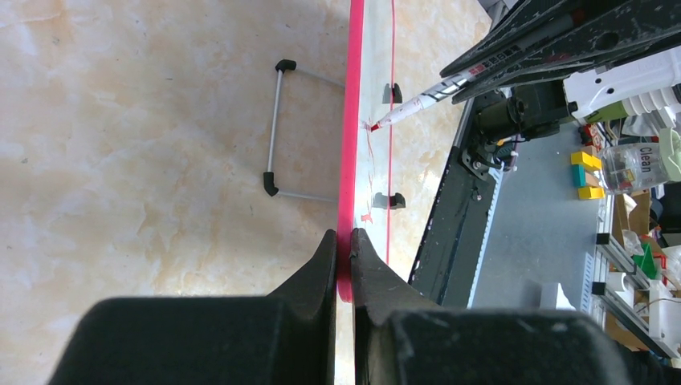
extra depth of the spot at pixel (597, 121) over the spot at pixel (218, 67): 51 centimetres
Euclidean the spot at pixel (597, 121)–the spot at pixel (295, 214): 86 centimetres
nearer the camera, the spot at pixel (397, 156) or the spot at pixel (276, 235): the spot at pixel (276, 235)
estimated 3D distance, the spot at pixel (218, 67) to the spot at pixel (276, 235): 18 centimetres
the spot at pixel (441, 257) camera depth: 50 centimetres
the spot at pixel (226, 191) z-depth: 34 centimetres
